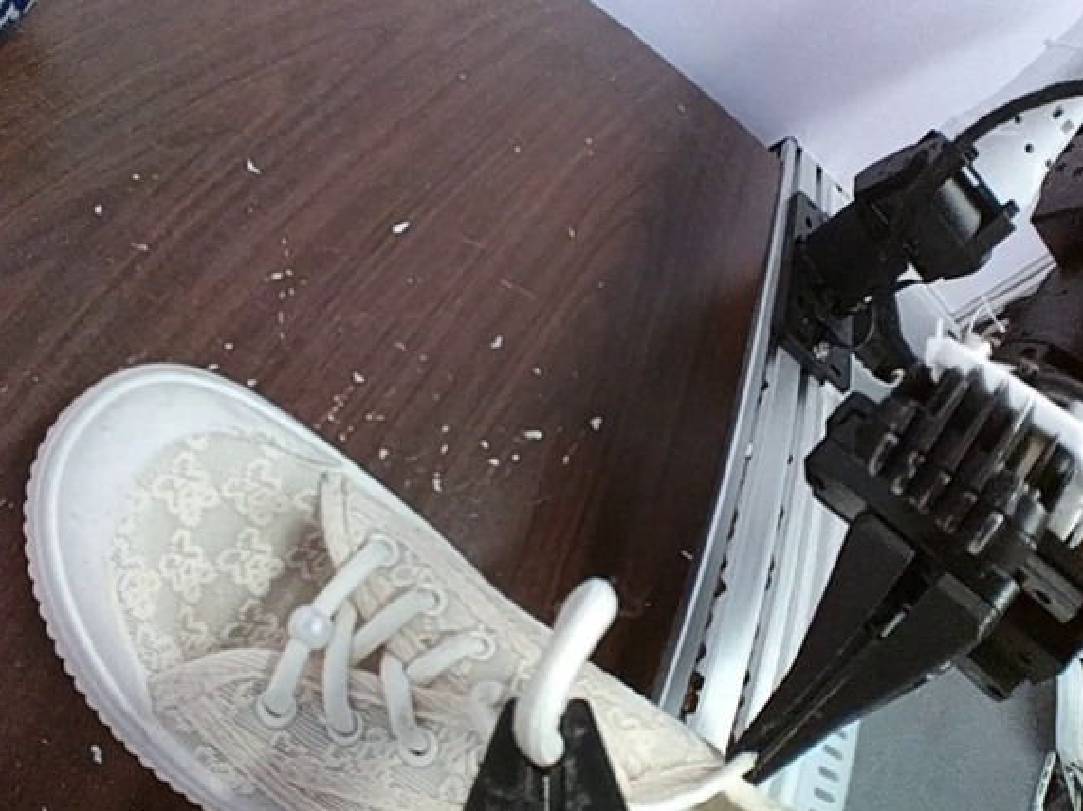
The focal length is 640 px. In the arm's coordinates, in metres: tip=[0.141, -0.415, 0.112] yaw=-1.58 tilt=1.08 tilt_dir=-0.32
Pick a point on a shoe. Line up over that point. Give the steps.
Shoe: at (167, 510)
Going straight down, the gripper lands at: (457, 734)
Error right in the image ≈ -0.067 m
Error up in the image ≈ 0.041 m
Image right, in the arm's axes = (cos(yaw), sin(yaw)) = (cos(-1.58), sin(-1.58)) = (-0.009, -1.000)
Image up, in the arm's axes = (-sin(yaw), cos(yaw)) = (1.000, -0.009)
Move = error right × image right + error up × image up = -0.067 × (-0.009, -1.000) + 0.041 × (1.000, -0.009) = (0.042, 0.067) m
Goal = tip + move = (0.141, -0.415) + (0.042, 0.067) = (0.183, -0.348) m
Length of the move = √(0.042² + 0.067²) = 0.079 m
Lined up before the move (within 0.02 m)? 0.079 ≥ 0.02, so no
